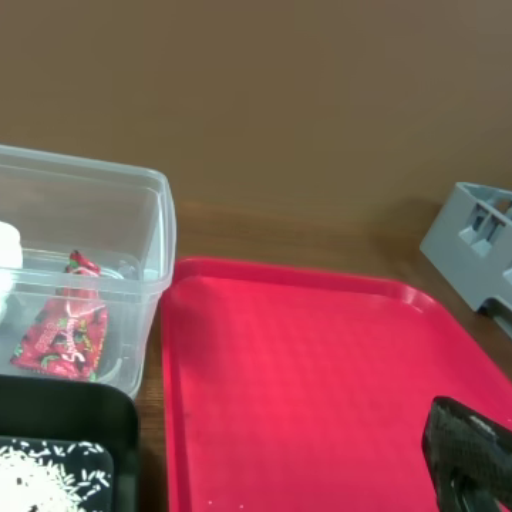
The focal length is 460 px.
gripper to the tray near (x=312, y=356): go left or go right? Going by the photo, right.
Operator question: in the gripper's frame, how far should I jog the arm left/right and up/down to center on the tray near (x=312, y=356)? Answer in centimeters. To center the tray near (x=312, y=356) on the tool axis, the gripper moves 9.1 cm to the right and 17.6 cm down.
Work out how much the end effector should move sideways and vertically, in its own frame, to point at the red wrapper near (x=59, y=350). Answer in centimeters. Go 10.1 cm to the left and 12.6 cm down.
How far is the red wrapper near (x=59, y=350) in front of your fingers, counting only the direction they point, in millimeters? About 187 mm, forward only.
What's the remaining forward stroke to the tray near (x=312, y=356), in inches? Looks like 9.6 in.
